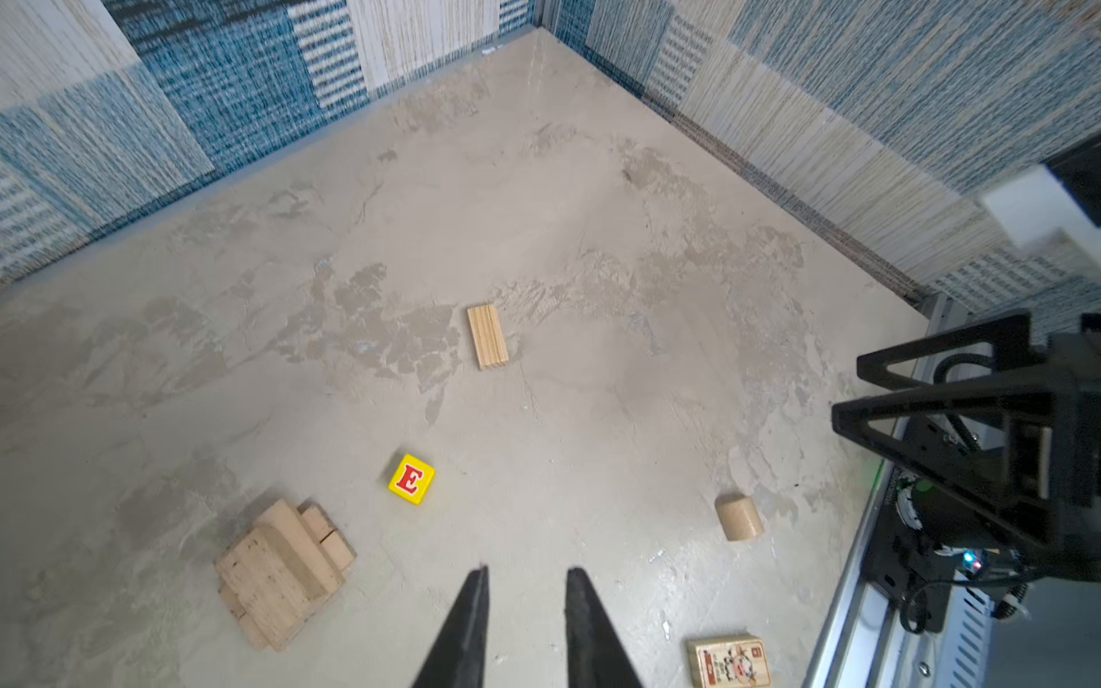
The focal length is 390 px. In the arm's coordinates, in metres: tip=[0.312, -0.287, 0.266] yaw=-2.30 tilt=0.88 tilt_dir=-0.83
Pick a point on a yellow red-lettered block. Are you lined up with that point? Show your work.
Yellow red-lettered block: at (410, 481)
Spot straight below the gripper: (486, 522)
Error right in the image ≈ -0.064 m
Error up in the image ≈ 0.029 m
Image right, in the arm's axes = (cos(yaw), sin(yaw)) = (cos(-2.30), sin(-2.30)) = (-0.666, -0.746)
Image up, in the arm's axes = (-sin(yaw), cos(yaw)) = (0.746, -0.666)
Move = error right × image right + error up × image up = -0.064 × (-0.666, -0.746) + 0.029 × (0.746, -0.666) = (0.064, 0.028) m
New position = tip + move = (0.312, -0.287) + (0.064, 0.028) = (0.376, -0.259) m
Length of the move = √(0.064² + 0.028²) = 0.070 m
Lined up (within 0.02 m)? 0.070 ≥ 0.02, so no
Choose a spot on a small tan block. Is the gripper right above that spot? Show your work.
Small tan block: at (491, 347)
Spot straight below the gripper: (486, 522)
Error right in the image ≈ -0.002 m
Error up in the image ≈ 0.146 m
Image right, in the arm's axes = (cos(yaw), sin(yaw)) = (cos(-2.30), sin(-2.30)) = (-0.666, -0.746)
Image up, in the arm's axes = (-sin(yaw), cos(yaw)) = (0.746, -0.666)
Move = error right × image right + error up × image up = -0.002 × (-0.666, -0.746) + 0.146 × (0.746, -0.666) = (0.110, -0.096) m
New position = tip + move = (0.312, -0.287) + (0.110, -0.096) = (0.422, -0.383) m
Length of the move = √(0.110² + (-0.096)²) = 0.146 m
Lined up (within 0.02 m)? 0.146 ≥ 0.02, so no
